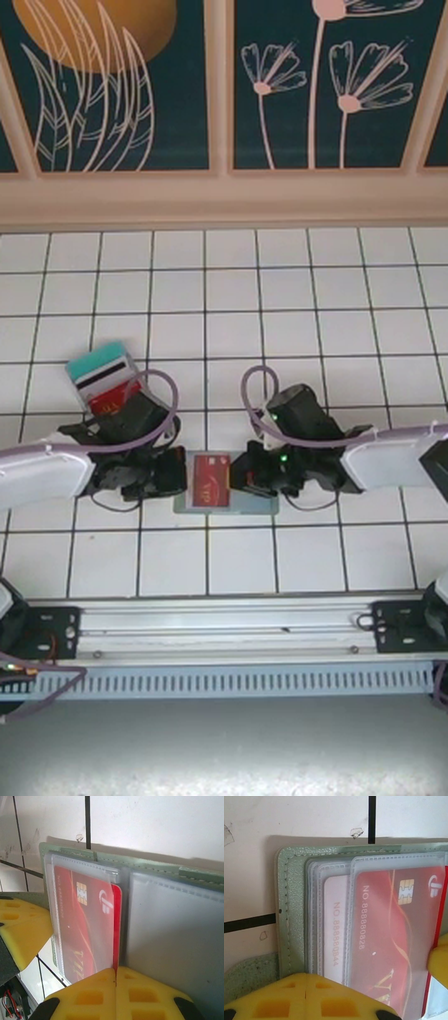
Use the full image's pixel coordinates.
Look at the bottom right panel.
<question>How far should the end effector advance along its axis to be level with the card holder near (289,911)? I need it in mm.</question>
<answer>5 mm</answer>
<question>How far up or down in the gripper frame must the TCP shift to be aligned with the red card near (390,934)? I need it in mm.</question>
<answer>Up by 14 mm</answer>
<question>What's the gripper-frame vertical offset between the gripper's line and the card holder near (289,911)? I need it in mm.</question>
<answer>Up by 31 mm</answer>
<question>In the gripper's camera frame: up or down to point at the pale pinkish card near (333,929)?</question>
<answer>Up</answer>
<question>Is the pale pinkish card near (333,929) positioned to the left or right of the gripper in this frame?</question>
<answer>Right</answer>
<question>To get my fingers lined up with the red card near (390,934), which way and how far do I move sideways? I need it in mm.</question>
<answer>Right by 38 mm</answer>
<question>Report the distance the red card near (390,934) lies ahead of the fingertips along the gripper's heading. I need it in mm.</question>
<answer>15 mm</answer>
